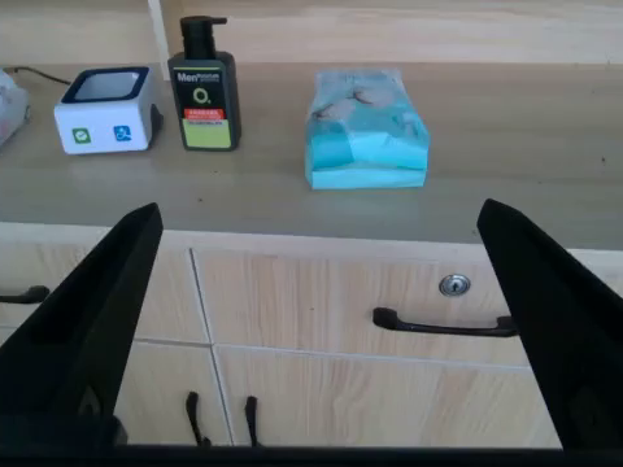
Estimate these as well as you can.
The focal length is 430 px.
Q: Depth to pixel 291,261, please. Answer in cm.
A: approx. 31.3 centimeters
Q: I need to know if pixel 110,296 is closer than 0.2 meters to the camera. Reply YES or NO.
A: YES
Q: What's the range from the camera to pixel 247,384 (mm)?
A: approx. 440 millimeters
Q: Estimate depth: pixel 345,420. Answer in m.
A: approx. 0.470 meters
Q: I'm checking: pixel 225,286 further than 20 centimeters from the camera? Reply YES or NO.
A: YES
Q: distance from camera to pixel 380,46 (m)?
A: approx. 0.689 meters
